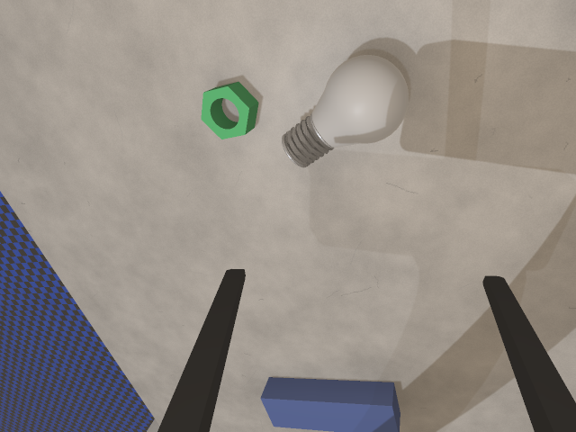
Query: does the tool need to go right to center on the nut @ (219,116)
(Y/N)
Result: N
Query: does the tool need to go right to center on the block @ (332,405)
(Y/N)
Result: N
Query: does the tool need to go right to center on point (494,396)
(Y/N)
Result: Y
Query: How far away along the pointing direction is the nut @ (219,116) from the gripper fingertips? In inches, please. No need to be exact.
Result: 6 in
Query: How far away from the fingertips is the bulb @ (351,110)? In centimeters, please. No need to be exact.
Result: 9 cm
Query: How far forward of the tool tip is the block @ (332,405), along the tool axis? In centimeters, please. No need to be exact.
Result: 6 cm
